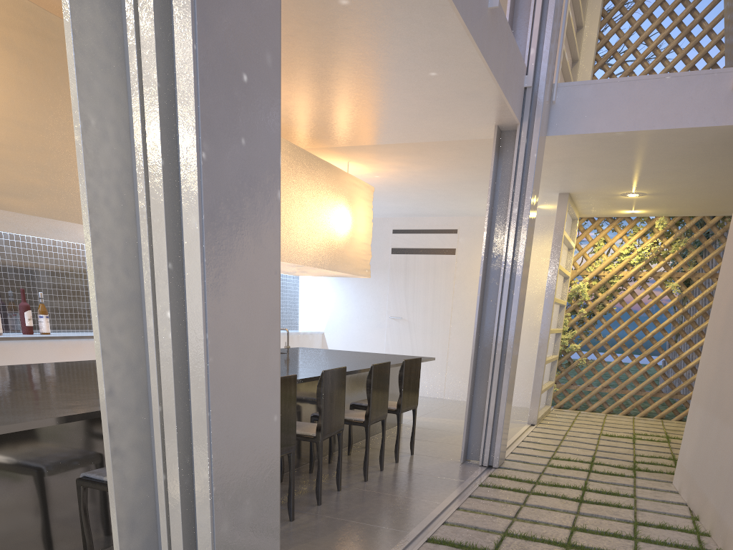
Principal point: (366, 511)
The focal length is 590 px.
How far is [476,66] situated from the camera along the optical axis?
1.60 metres

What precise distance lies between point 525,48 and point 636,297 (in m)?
2.19

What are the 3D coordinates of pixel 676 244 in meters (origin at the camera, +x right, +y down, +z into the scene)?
(1.92, -1.66, 3.65)

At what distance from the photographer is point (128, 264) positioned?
27.2 inches

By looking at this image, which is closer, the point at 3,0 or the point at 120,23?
the point at 120,23

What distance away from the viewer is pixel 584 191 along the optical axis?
3.04m

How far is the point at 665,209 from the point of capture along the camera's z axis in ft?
11.1

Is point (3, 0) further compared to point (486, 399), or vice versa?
point (486, 399)

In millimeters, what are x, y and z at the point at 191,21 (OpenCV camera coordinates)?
(-157, -438, 527)

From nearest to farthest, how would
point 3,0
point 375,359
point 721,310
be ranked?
point 3,0 → point 721,310 → point 375,359

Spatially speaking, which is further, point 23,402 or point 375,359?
point 375,359

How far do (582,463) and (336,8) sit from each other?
1.85 m

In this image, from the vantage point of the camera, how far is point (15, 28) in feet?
4.01

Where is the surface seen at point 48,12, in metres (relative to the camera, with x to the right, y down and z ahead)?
(-0.69, -1.08, 1.28)

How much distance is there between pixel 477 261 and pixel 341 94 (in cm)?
236

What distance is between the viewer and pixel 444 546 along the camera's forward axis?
1565mm

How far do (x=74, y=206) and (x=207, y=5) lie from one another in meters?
1.07

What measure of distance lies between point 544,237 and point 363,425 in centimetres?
258

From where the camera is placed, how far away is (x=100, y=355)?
679 mm

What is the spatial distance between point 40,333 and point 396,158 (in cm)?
173

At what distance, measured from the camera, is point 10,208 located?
1275 mm

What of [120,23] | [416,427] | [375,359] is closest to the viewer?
[120,23]

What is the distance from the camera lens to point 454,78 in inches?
66.5
